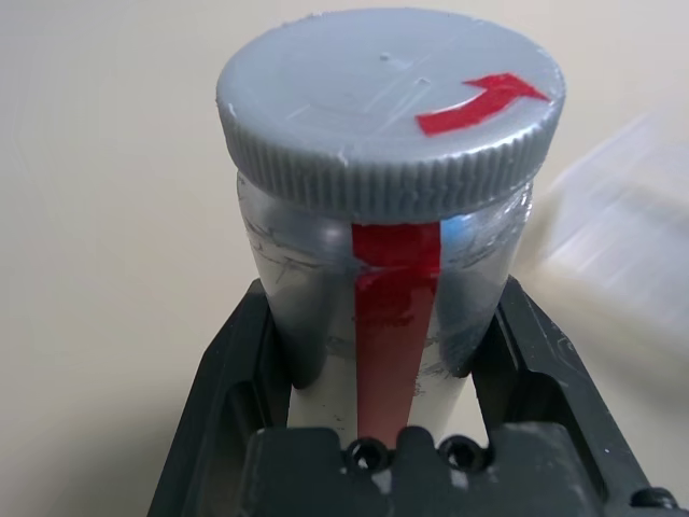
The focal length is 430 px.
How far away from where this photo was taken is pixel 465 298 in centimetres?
7.3

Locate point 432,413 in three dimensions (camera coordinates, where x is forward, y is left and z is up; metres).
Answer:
(0.100, -0.020, -0.036)

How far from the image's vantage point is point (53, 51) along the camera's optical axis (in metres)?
0.395

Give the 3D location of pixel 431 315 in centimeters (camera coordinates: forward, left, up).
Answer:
(7.2, -1.5, -0.9)

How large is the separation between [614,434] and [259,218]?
66 mm

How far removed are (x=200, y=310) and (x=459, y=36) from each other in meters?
0.167

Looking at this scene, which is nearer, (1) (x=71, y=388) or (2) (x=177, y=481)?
(2) (x=177, y=481)

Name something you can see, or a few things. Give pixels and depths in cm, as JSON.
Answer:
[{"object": "capped bottle", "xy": [393, 270], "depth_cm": 6.4}]

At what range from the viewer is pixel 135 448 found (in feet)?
0.509

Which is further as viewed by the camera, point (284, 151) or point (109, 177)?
point (109, 177)

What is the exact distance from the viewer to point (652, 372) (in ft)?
0.590

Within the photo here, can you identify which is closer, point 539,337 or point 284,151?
point 284,151

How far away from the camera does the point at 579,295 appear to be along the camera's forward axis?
209 mm

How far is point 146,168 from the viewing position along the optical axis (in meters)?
0.273

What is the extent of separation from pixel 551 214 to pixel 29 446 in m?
0.271

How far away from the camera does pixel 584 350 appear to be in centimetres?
18.7

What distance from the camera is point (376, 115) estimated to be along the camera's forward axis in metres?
0.056

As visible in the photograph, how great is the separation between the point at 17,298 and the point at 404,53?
21.9 centimetres
